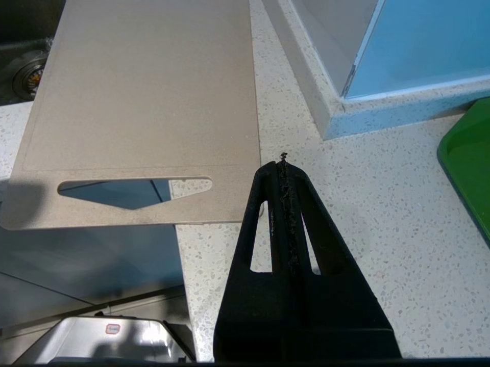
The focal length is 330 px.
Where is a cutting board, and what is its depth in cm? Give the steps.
Pixel: (140, 101)
Opposite edges: (29, 115), (256, 107)
Size in the image = sqrt((256 - 29)^2 + (115 - 107)^2) = 227 px
Physical size ≈ 25.1 cm
Depth = focal length * physical size / size in the image = 330 * 25.1 / 227 = 36.5 cm
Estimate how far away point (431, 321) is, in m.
0.277
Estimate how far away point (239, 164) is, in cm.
34.1
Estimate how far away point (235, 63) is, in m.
0.402
